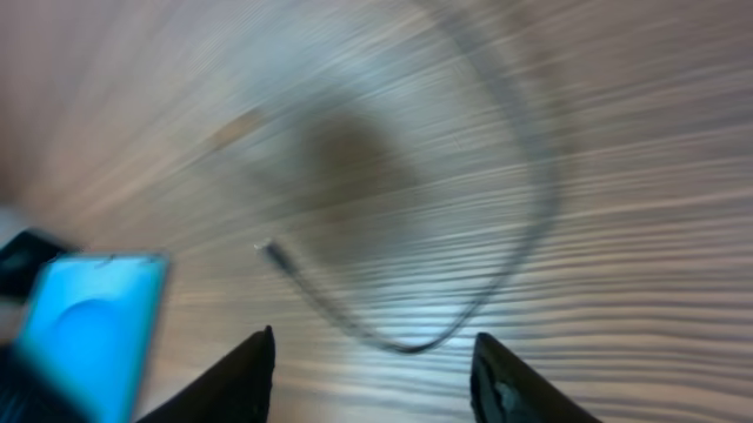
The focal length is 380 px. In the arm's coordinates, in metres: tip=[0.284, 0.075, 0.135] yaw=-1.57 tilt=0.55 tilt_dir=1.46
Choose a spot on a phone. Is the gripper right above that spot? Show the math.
Phone: at (82, 341)
Going straight down, the gripper lands at: (511, 193)
Error right in the image ≈ -0.138 m
Error up in the image ≈ -0.047 m
Image right, in the arm's axes = (cos(yaw), sin(yaw)) = (cos(-1.57), sin(-1.57)) = (0.001, -1.000)
Image up, in the arm's axes = (-sin(yaw), cos(yaw)) = (1.000, 0.001)
Move = error right * image right + error up * image up = -0.138 * (0.001, -1.000) + (-0.047) * (1.000, 0.001) = (-0.047, 0.138) m
New position = tip + move = (0.284, 0.075) + (-0.047, 0.138) = (0.237, 0.213) m
Length of the move = sqrt((-0.047)^2 + 0.138^2) = 0.146 m
Lined up (within 0.02 m)? 0.146 >= 0.02, so no
